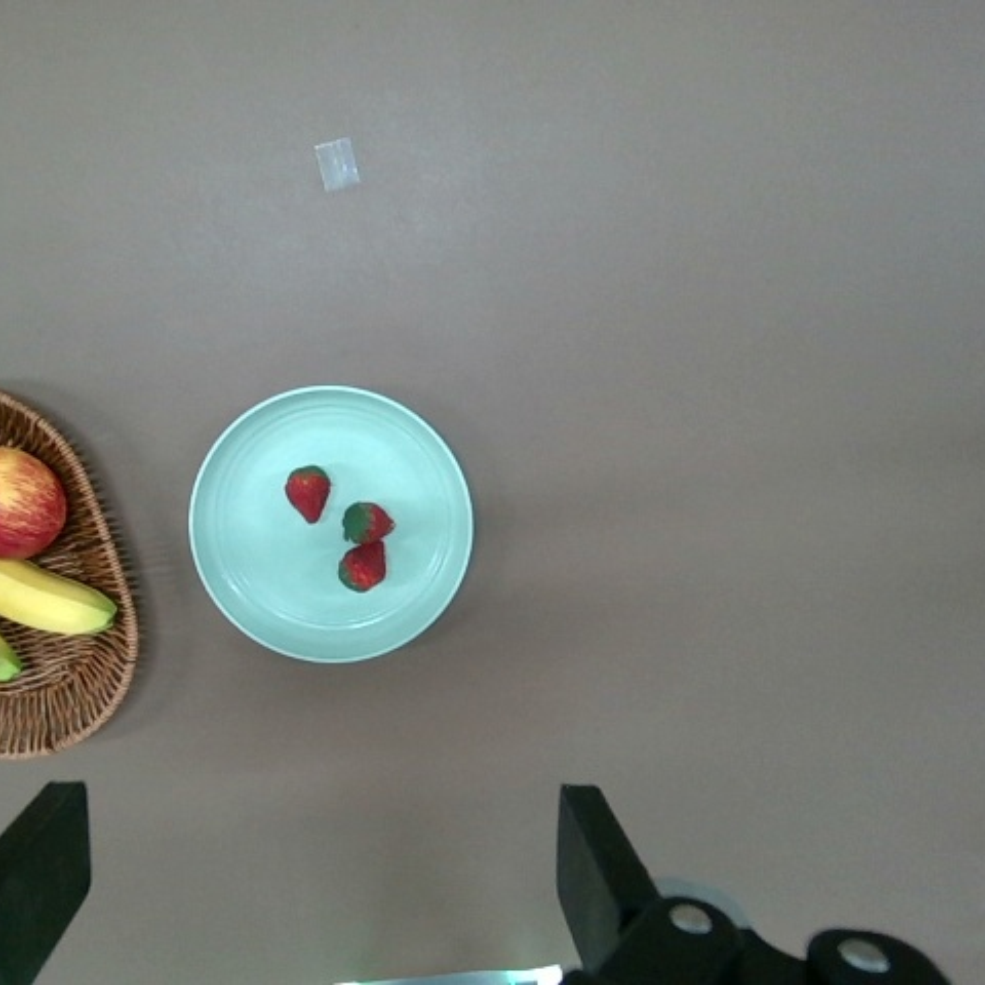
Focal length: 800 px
The TCP must translate sideways to align with the pale mint plate at pixel (267, 563), by 7 centimetres left.
Aligning the claw with the strawberry at pixel (308, 487) in the gripper frame takes 4 centimetres left and 4 centimetres up.
Only counting the approach direction, the pale mint plate at pixel (267, 563) is forward of the fingertip plane by 42 centimetres.
The remaining forward travel before the fingers are even with the strawberry at pixel (308, 487) is 38 centimetres.
